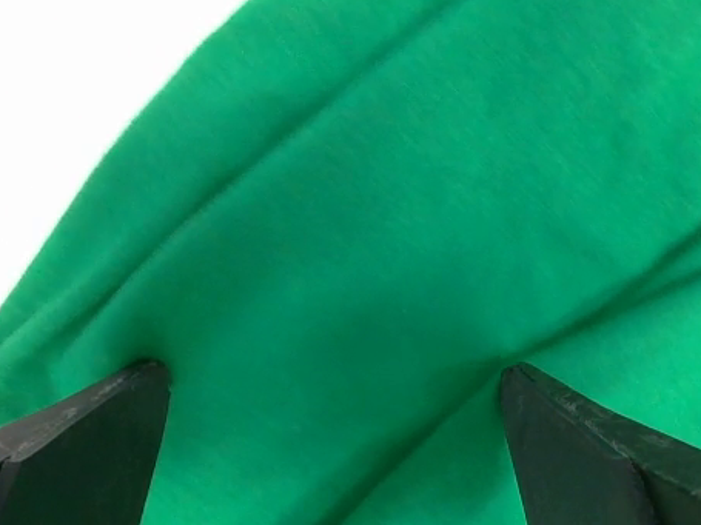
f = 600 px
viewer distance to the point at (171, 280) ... 0.15 m
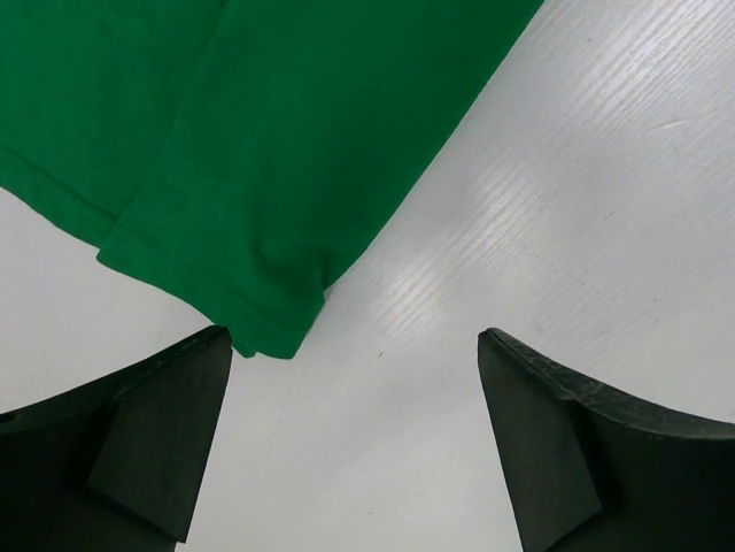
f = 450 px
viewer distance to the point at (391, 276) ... 0.22 m
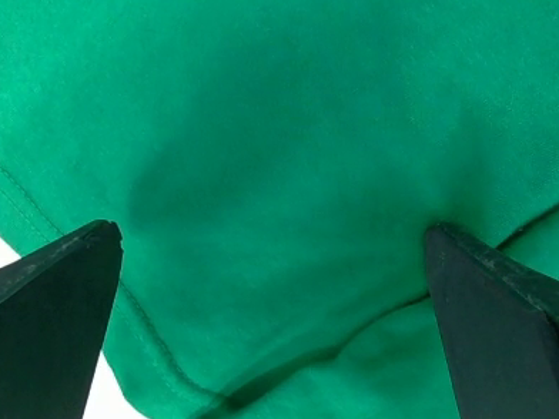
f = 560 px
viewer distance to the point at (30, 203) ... 0.17 m
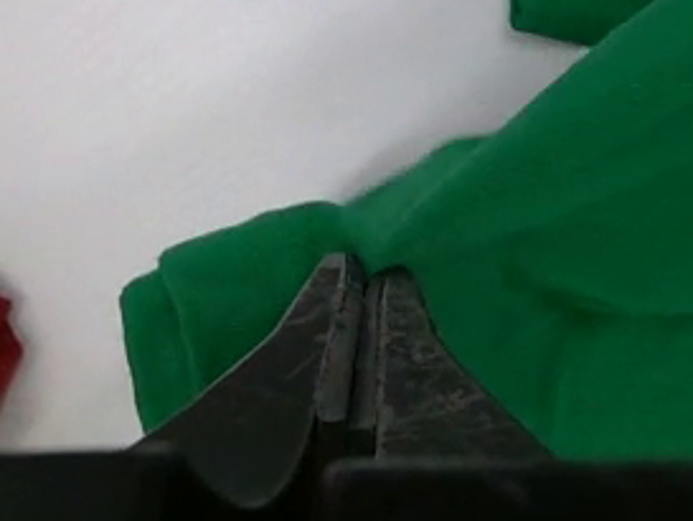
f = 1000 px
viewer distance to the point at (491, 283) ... 0.26 m
